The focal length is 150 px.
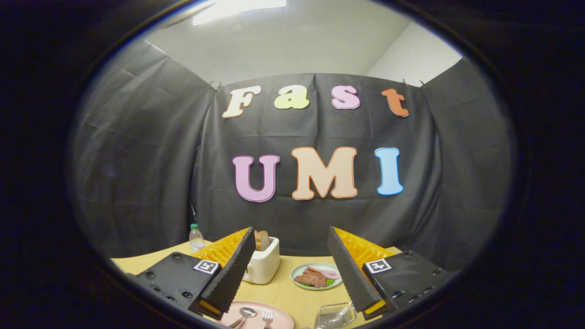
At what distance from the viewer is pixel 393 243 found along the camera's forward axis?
0.599 m

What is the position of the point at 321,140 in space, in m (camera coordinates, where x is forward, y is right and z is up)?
(0.805, 0.144, 0.192)

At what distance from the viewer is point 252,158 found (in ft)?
2.821

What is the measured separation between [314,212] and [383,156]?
0.512 m

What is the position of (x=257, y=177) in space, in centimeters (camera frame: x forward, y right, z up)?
(83.8, -21.4, -4.7)

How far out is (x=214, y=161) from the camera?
2.991 ft

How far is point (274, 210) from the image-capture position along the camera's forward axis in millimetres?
783

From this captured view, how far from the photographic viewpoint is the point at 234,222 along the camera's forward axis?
2.664 feet

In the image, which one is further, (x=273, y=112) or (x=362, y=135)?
(x=273, y=112)

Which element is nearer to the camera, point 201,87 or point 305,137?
point 305,137

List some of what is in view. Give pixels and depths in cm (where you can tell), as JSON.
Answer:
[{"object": "metal spoon", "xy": [246, 313]}, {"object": "small plastic bottle", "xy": [196, 237], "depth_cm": 41.8}, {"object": "white toaster", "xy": [263, 265], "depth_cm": 37.0}, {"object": "wire cutlery holder", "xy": [335, 315]}, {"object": "metal fork", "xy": [268, 316]}]

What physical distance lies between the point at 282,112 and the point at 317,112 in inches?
8.57

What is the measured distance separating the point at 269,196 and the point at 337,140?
20.22 inches

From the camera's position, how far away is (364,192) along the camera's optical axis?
0.710 metres

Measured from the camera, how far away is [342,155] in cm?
76.5

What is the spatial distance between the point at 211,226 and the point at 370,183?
3.384 ft

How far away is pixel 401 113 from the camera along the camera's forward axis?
729mm

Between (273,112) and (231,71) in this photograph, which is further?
(231,71)
